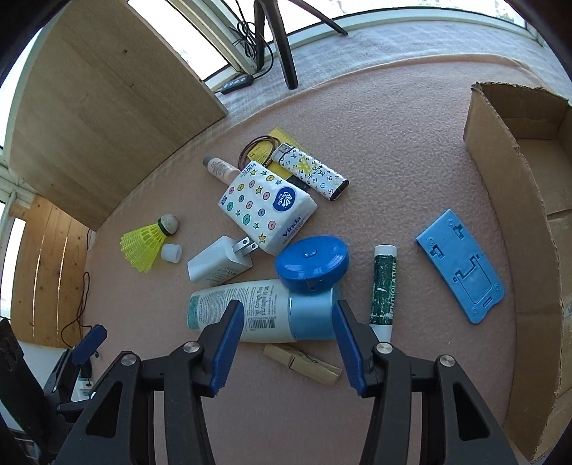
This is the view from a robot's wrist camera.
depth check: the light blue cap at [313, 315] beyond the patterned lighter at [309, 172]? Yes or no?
no
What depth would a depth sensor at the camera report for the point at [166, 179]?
approximately 30.7 centimeters
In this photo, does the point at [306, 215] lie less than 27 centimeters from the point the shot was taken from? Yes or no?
yes
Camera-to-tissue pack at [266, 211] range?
approximately 15.6 centimeters
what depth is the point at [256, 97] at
approximately 25.9 centimeters
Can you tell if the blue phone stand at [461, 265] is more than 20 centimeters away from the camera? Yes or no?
no
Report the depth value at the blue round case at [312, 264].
approximately 12.9 centimeters
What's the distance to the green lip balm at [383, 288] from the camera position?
approximately 11.9 centimeters
